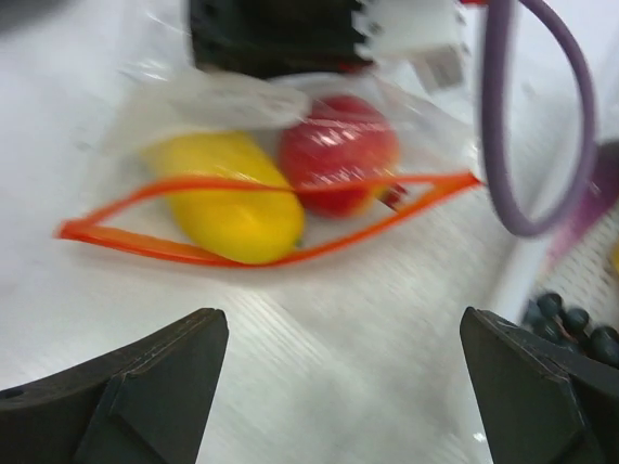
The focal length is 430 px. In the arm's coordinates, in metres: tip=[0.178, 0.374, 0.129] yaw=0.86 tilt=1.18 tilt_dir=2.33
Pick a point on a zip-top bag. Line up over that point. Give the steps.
Zip-top bag: at (207, 103)
Spot straight below the gripper: (292, 346)
Offset right in the image ≈ -0.058 m
Offset up in the image ≈ 0.118 m
Image right, in the arm's axes = (cos(yaw), sin(yaw)) = (cos(0.86), sin(0.86)) = (0.652, 0.758)
Image up, in the arm's axes = (-sin(yaw), cos(yaw)) = (-0.758, 0.652)
Move = offset right * image right + offset up * image up = -0.058 * (0.652, 0.758) + 0.118 * (-0.758, 0.652) = (-0.127, 0.033) m
Goal = tip + move = (0.178, 0.374) + (-0.127, 0.033) = (0.051, 0.407) m
Distance to move = sqrt((-0.127)^2 + 0.033^2) = 0.131 m
Lined up before the move (within 0.02 m)? 0.131 >= 0.02, so no
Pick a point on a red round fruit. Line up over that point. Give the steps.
Red round fruit: at (338, 146)
Spot straight below the gripper: (292, 346)
Offset right in the image ≈ 0.015 m
Offset up in the image ≈ 0.107 m
Image right, in the arm's axes = (cos(yaw), sin(yaw)) = (cos(0.86), sin(0.86)) = (0.652, 0.758)
Image up, in the arm's axes = (-sin(yaw), cos(yaw)) = (-0.758, 0.652)
Move = offset right * image right + offset up * image up = 0.015 * (0.652, 0.758) + 0.107 * (-0.758, 0.652) = (-0.071, 0.081) m
Goal = tip + move = (0.178, 0.374) + (-0.071, 0.081) = (0.107, 0.455) m
Distance to move = sqrt((-0.071)^2 + 0.081^2) = 0.108 m
Lined up before the move (within 0.02 m)? 0.108 >= 0.02, so no
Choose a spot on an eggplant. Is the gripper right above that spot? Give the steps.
Eggplant: at (603, 176)
Spot straight below the gripper: (292, 346)
Offset right in the image ≈ 0.219 m
Offset up in the image ≈ 0.124 m
Image right, in the arm's axes = (cos(yaw), sin(yaw)) = (cos(0.86), sin(0.86)) = (0.652, 0.758)
Image up, in the arm's axes = (-sin(yaw), cos(yaw)) = (-0.758, 0.652)
Move = offset right * image right + offset up * image up = 0.219 * (0.652, 0.758) + 0.124 * (-0.758, 0.652) = (0.049, 0.247) m
Goal = tip + move = (0.178, 0.374) + (0.049, 0.247) = (0.227, 0.621) m
Distance to move = sqrt(0.049^2 + 0.247^2) = 0.252 m
Lined up (within 0.02 m)? 0.252 >= 0.02, so no
